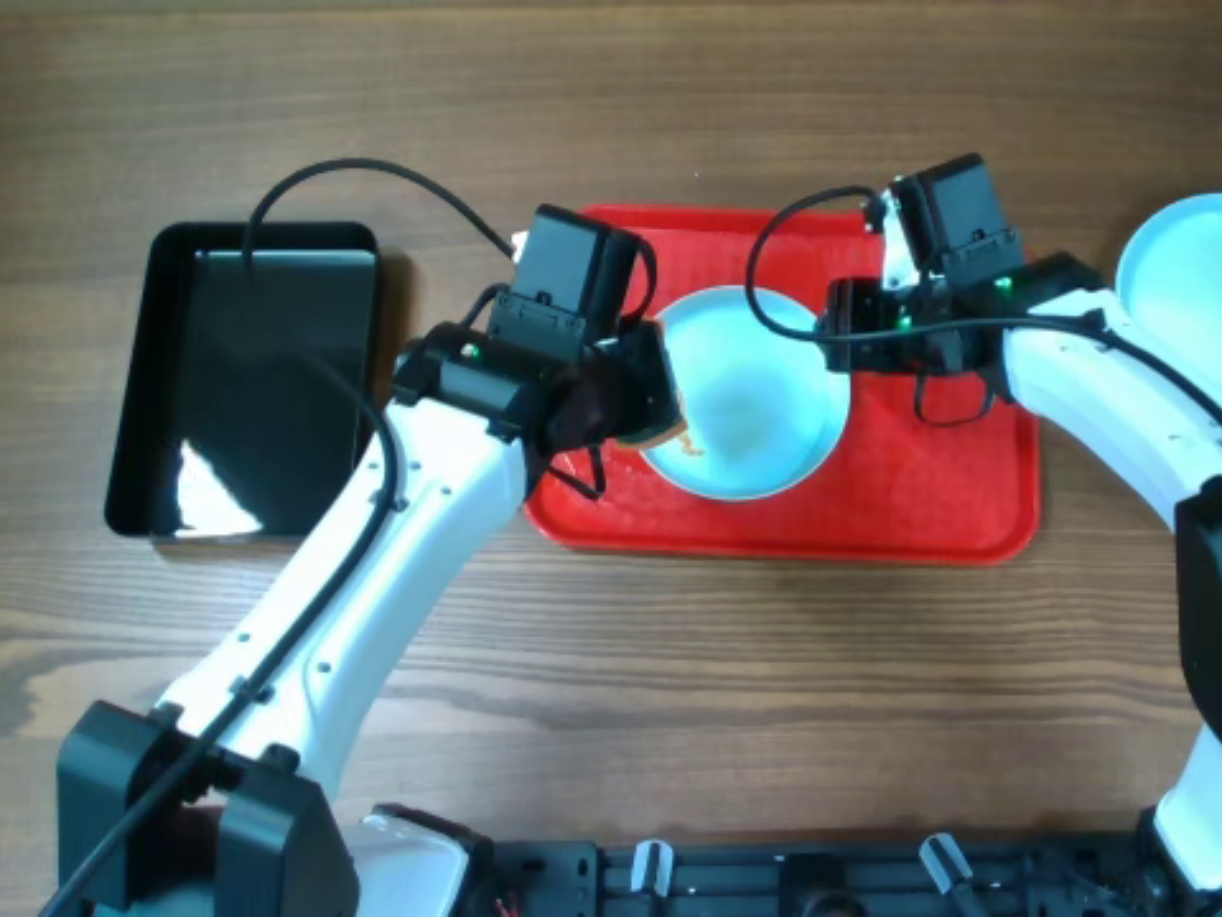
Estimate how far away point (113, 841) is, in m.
0.409
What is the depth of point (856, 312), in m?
0.800
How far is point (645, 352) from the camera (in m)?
0.715
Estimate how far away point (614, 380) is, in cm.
67.9
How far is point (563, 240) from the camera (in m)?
0.590
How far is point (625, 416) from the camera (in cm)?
71.8
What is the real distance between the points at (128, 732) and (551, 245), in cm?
29.7
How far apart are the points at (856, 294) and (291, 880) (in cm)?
52.6
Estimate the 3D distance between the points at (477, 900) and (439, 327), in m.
0.350
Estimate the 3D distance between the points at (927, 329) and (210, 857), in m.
0.501
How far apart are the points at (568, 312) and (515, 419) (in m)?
0.089
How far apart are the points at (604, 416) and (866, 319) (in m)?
0.221
